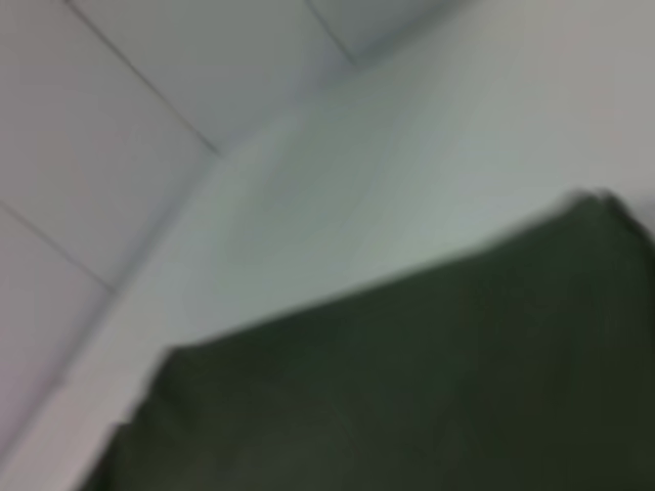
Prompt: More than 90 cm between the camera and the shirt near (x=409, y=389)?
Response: No

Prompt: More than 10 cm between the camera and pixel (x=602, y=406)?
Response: Yes

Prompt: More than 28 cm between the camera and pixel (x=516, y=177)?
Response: Yes

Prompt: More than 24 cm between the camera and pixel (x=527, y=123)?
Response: Yes

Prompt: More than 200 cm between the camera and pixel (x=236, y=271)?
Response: No

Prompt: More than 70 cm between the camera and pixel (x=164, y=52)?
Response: Yes

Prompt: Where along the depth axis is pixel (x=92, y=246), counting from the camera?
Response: The z-distance from the camera to pixel (x=92, y=246) is 109.7 cm.

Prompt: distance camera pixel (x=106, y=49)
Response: The camera depth at pixel (x=106, y=49) is 121.1 cm.

